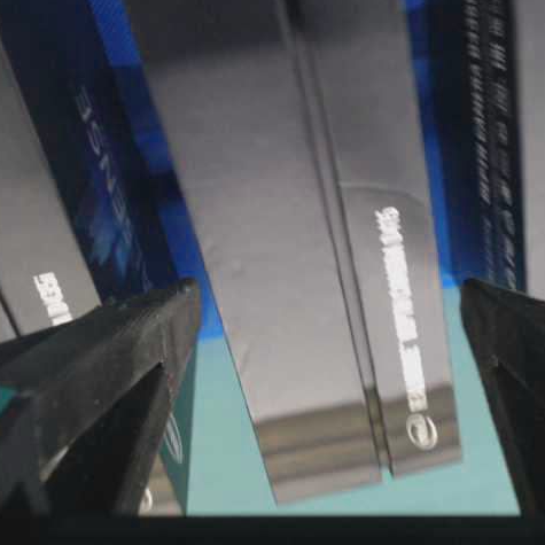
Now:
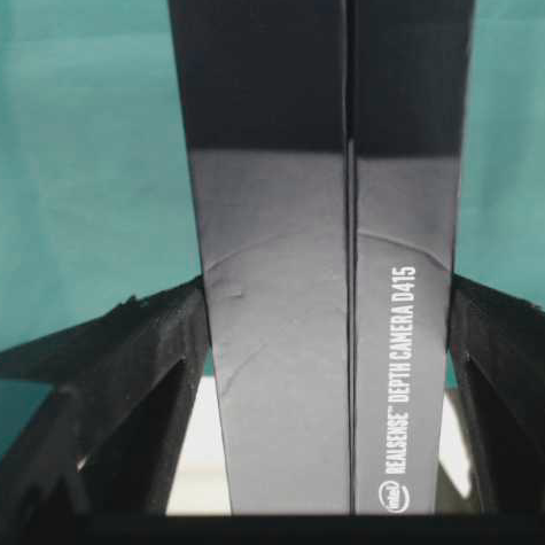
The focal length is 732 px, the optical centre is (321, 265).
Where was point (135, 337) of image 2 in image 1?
on the gripper
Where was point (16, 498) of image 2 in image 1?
on the gripper
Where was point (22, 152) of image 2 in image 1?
out of view
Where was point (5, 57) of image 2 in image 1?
out of view
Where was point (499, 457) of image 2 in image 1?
on the gripper
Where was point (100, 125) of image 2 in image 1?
out of view
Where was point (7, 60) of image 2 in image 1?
out of view
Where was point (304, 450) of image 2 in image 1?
out of view
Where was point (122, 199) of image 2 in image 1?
out of view
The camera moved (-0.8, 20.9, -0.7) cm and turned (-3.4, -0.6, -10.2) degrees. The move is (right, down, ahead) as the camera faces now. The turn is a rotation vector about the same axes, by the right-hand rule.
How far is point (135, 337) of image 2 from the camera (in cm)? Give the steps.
Match in image 1: it moves with the camera, so can't triangulate
Depth ≈ 12.6 cm
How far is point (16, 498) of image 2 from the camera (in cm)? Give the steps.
Match in image 1: it moves with the camera, so can't triangulate
Depth ≈ 9.2 cm
